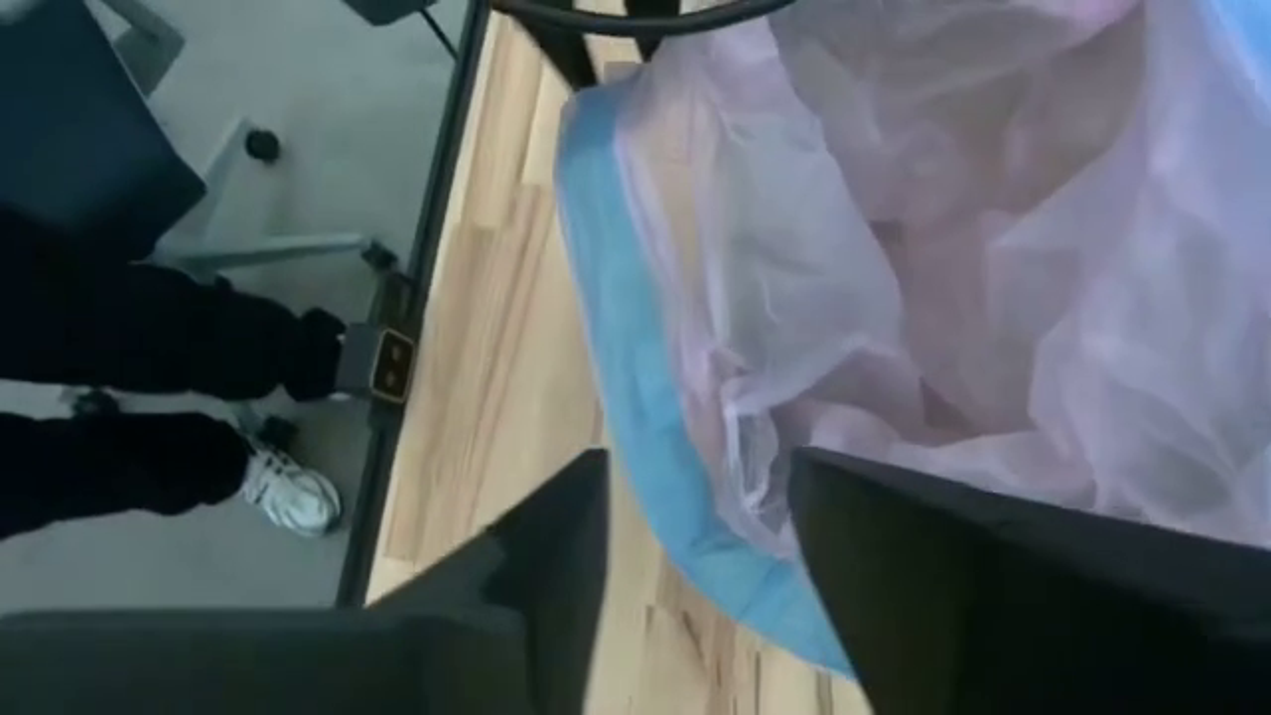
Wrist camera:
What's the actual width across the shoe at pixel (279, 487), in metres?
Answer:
The shoe at pixel (279, 487): about 0.110 m.
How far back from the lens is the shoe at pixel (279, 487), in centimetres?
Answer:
The shoe at pixel (279, 487) sits about 113.1 cm away.
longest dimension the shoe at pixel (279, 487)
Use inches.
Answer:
It comes to about 6.9 in.
